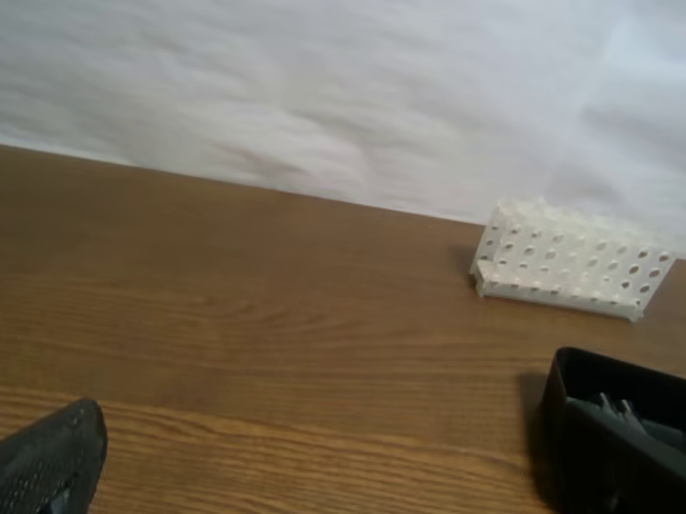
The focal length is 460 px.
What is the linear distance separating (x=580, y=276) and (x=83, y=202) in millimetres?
542

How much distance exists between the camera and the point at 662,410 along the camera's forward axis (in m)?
0.369

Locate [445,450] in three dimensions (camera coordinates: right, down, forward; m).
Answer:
(0.068, 0.129, 0.310)

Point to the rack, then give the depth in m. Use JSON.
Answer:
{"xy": [570, 257], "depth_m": 0.470}

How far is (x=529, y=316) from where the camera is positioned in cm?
47.4

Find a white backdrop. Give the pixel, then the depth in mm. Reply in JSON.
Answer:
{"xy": [307, 86], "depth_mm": 571}

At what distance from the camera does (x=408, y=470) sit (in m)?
0.292

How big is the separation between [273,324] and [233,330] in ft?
0.113

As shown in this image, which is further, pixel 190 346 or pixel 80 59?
pixel 80 59

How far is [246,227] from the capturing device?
1.734 ft

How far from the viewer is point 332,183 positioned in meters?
0.631

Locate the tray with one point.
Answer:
(595, 414)

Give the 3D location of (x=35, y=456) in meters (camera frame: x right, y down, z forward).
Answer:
(-0.051, 0.033, 0.075)

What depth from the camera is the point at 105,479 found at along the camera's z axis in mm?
249

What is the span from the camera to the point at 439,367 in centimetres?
38.1

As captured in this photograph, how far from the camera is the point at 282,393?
327mm

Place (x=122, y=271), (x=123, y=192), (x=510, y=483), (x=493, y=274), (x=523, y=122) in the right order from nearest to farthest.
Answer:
(x=510, y=483) → (x=122, y=271) → (x=493, y=274) → (x=123, y=192) → (x=523, y=122)

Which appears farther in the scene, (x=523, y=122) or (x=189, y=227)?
(x=523, y=122)

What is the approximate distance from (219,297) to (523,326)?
11.48 inches

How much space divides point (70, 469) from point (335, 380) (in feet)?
0.895
